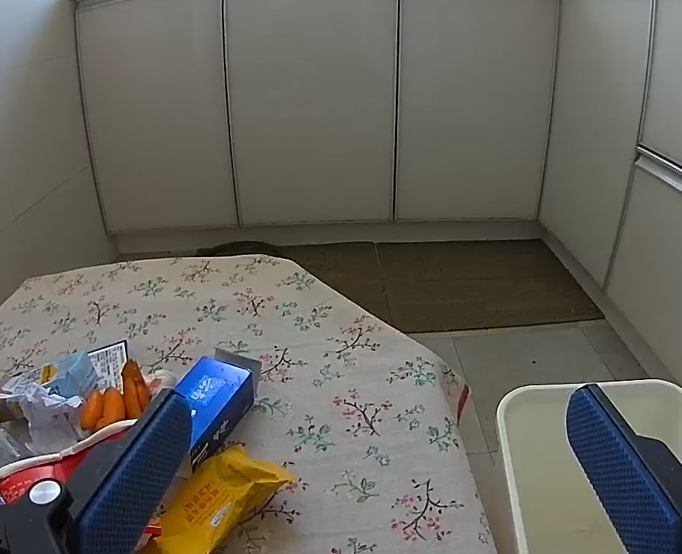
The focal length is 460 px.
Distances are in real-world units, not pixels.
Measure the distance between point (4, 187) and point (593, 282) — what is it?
1276 mm

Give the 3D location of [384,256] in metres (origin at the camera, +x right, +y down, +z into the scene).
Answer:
(0.109, -0.051, 1.172)

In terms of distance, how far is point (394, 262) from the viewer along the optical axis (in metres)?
1.15

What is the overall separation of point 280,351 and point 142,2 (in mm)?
911

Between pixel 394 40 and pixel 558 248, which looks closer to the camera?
pixel 394 40

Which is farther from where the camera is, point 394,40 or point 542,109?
point 542,109

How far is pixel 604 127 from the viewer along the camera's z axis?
79.1cm

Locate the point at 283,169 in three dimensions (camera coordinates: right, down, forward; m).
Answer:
(-0.141, -0.259, 1.093)

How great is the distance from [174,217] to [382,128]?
576 millimetres

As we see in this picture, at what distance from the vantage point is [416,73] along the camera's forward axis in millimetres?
979

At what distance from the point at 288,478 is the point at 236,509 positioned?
4.4 centimetres

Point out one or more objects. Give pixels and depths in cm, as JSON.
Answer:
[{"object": "brown mat", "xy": [465, 285], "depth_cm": 104.9}, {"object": "yellow packet", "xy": [217, 508], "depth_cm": 29.6}, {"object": "white bin", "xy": [584, 512], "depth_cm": 45.3}]

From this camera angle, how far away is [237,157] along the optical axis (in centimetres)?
107.5

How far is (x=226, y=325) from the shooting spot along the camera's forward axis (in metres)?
0.51

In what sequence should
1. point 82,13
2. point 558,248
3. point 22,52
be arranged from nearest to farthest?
point 22,52 < point 82,13 < point 558,248

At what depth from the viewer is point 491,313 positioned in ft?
3.11

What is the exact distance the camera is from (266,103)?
1.01 m

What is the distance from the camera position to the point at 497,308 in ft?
3.17
